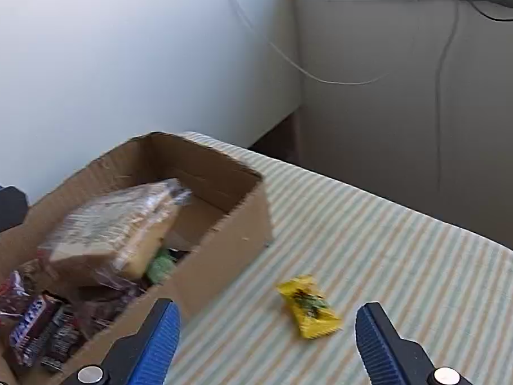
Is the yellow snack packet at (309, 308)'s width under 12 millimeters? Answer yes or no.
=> no
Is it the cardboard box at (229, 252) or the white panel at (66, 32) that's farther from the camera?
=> the white panel
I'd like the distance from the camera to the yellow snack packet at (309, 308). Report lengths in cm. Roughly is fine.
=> 23 centimeters
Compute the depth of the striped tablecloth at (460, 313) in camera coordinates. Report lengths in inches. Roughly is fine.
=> 8 inches
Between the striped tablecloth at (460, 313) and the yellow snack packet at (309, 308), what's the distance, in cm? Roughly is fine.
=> 11 centimeters
